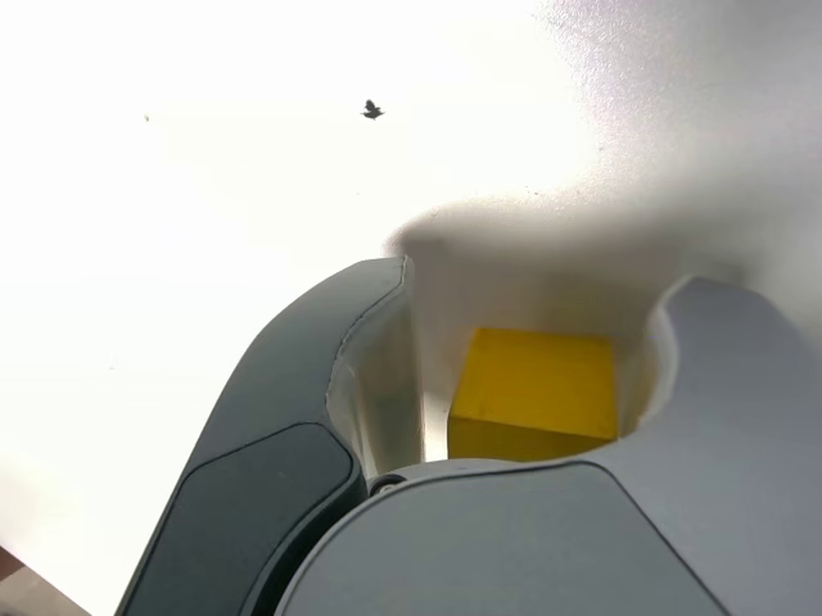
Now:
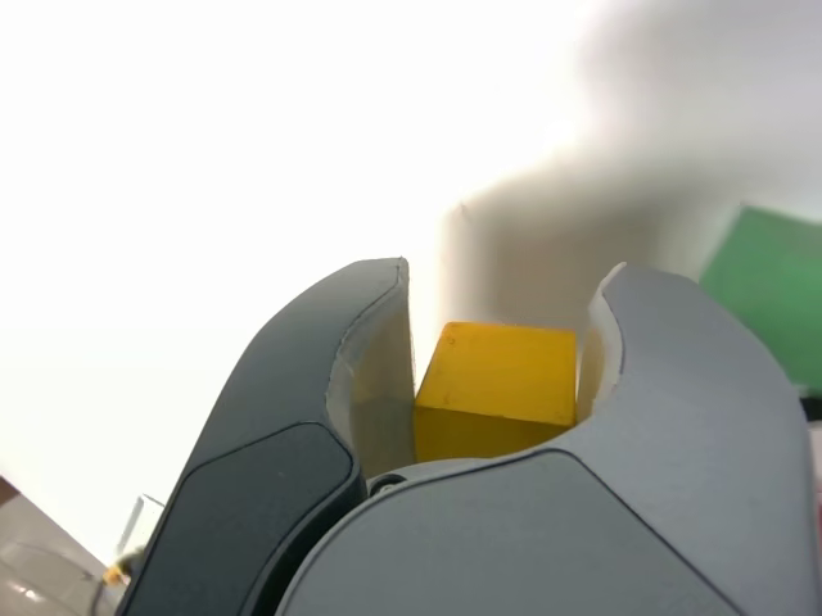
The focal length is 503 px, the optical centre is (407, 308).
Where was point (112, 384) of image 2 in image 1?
[122, 500]
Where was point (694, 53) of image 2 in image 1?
[776, 242]
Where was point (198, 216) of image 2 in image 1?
[193, 365]
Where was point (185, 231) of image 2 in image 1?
[181, 378]
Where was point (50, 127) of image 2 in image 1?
[32, 275]
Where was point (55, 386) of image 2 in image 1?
[66, 497]
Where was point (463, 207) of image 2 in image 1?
hidden
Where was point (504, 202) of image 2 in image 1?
hidden
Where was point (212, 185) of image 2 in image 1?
[205, 339]
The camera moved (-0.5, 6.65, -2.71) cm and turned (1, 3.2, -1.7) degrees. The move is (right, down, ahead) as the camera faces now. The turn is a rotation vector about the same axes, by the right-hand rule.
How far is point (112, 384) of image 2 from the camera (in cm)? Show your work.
In image 1: (122, 500)
Lens distortion: small
With the camera's turn undone = (122, 500) rotated by (-1, -3.2, 1.7) degrees = (75, 508)
Shift in y = 508 - 384 = 124 px
Pixels from centre = 508 - 308 = 200 px
Depth = (focal length × move down - pixels from centre × move ahead) / shift = (503 × 6.65 - 200 × (-2.71)) / 124 = (3344.95 - (-542)) / 124 = 3886.95 / 124 = 31.3 cm
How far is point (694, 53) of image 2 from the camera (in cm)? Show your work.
In image 1: (776, 242)
Lens distortion: small
With the camera's turn undone = (776, 242) rotated by (-1, -3.2, 1.7) degrees = (735, 263)
Shift in y = 263 - 53 = 210 px
Pixels from centre = 263 - 308 = -45 px
Depth = (focal length × move down - pixels from centre × move ahead) / shift = (503 × 6.65 - (-45) × (-2.71)) / 210 = (3344.95 - 121.95) / 210 = 3223 / 210 = 15.3 cm
